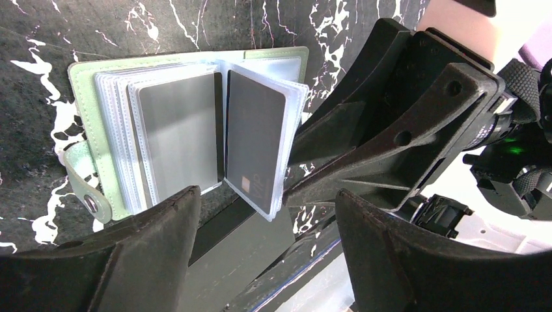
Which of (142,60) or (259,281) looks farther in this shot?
(259,281)

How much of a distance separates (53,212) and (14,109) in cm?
6.3

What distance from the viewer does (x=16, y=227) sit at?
0.153 m

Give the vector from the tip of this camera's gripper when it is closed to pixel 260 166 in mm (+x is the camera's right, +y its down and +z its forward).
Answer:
(-4, -13, 30)

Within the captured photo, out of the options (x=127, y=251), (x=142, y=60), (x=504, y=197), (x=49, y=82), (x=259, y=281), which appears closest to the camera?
(x=127, y=251)

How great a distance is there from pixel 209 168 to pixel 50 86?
103mm

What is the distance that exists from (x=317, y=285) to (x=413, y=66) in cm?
48.4

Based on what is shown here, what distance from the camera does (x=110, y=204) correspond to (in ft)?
0.592

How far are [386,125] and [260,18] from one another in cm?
11.2

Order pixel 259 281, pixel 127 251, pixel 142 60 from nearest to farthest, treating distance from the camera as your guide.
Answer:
pixel 127 251, pixel 142 60, pixel 259 281

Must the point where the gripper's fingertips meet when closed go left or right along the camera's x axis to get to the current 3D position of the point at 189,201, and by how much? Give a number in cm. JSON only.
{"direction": "left", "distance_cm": 3.5}

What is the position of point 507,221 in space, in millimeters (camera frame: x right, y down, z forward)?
(358, 96, 420)

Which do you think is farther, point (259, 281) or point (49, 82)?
point (259, 281)

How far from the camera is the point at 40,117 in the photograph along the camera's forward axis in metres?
0.137

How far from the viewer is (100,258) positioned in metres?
0.063

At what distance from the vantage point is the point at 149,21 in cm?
15.0

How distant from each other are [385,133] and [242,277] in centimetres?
21.3

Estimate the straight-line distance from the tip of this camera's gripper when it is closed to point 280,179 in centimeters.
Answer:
2.5

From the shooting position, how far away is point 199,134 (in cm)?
18.5

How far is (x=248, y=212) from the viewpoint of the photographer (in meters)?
0.254

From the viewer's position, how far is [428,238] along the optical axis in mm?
81

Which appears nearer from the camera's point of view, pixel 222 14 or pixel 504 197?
pixel 222 14

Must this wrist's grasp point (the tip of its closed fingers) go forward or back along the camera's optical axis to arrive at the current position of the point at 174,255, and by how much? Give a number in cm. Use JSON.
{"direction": "back", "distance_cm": 3.9}

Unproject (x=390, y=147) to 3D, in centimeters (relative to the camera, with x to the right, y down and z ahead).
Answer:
(6.5, -0.6, 15.2)

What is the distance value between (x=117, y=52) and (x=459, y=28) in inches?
7.20

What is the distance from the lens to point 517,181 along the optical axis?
21.1cm

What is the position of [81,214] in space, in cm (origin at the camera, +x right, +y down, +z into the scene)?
(-11.8, 3.5, 17.4)
